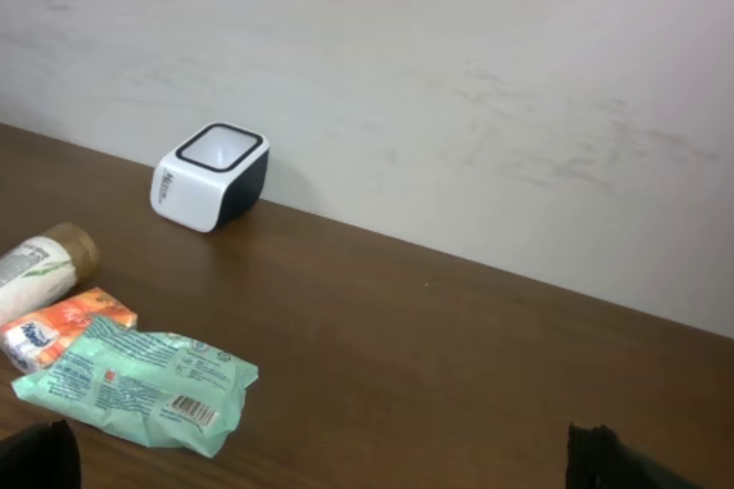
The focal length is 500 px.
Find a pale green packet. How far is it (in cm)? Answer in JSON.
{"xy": [149, 384], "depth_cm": 29.0}
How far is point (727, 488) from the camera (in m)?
0.35
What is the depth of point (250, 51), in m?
0.57
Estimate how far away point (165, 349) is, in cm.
30.9
